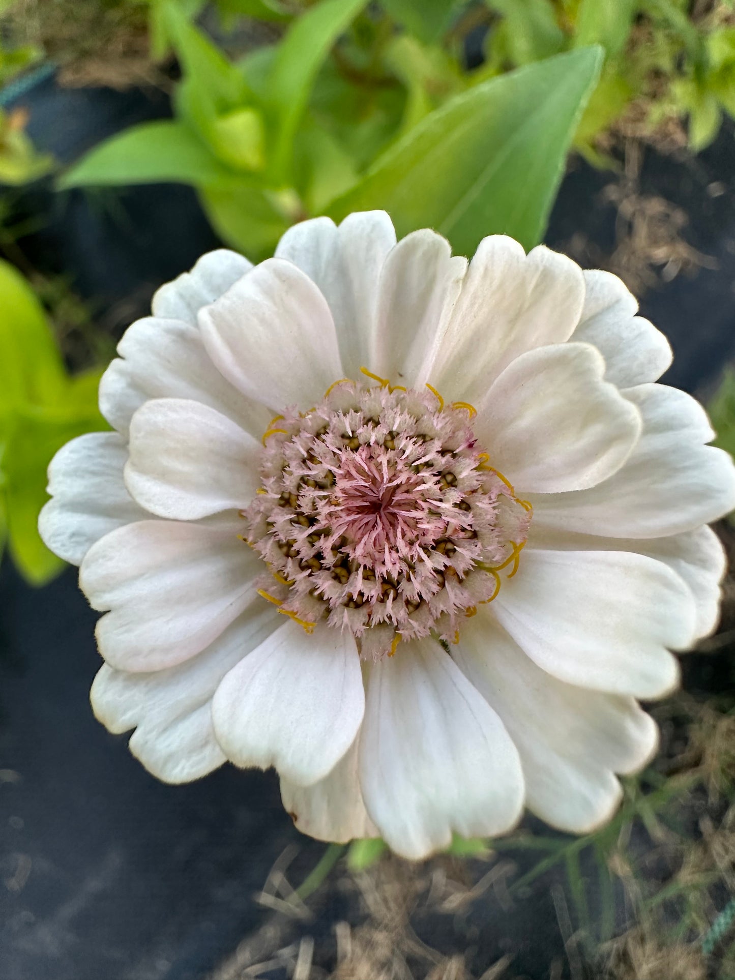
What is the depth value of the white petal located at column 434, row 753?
95 millimeters.
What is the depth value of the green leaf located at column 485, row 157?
121 millimeters.
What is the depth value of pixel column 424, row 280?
95 millimeters.
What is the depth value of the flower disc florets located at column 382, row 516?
104 millimeters.
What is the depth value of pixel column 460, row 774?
91 millimeters.
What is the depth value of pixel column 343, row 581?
103 millimeters.
